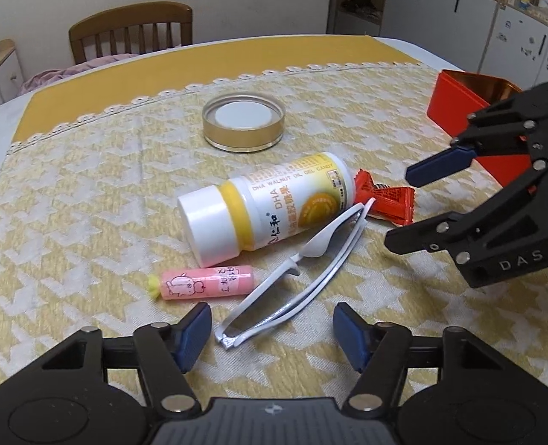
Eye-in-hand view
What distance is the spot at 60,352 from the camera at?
7.4 centimetres
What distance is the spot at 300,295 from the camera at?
17.8 centimetres
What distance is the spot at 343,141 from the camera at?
29.6 centimetres
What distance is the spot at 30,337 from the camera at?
14.7 centimetres
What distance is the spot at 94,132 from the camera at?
29.6 centimetres
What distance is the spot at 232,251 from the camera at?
17.5 centimetres
